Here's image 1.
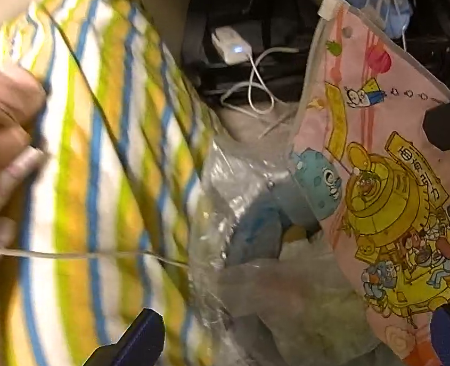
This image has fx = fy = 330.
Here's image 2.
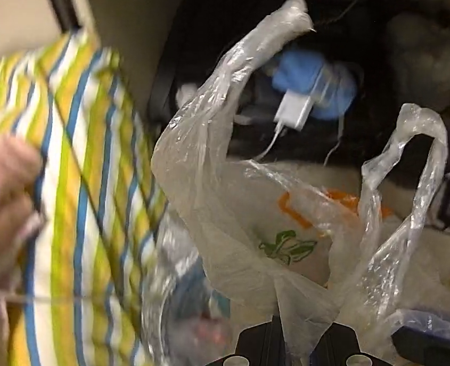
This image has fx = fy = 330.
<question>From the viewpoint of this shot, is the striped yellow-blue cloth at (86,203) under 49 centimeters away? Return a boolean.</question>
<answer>true</answer>
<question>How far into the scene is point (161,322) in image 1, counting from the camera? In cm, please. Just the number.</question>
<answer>11.0</answer>
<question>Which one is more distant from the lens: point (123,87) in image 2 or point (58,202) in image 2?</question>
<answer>point (123,87) in image 2</answer>
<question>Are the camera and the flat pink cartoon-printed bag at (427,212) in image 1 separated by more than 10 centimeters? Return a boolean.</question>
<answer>true</answer>
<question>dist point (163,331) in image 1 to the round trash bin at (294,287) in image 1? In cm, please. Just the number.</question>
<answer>21.1</answer>
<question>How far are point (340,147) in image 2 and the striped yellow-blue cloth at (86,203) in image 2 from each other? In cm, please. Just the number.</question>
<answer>55.0</answer>
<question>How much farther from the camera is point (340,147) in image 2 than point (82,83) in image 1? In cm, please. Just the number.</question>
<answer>43.3</answer>
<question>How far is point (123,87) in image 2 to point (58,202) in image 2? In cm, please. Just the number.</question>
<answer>21.3</answer>
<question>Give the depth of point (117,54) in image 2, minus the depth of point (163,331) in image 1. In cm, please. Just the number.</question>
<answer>35.2</answer>
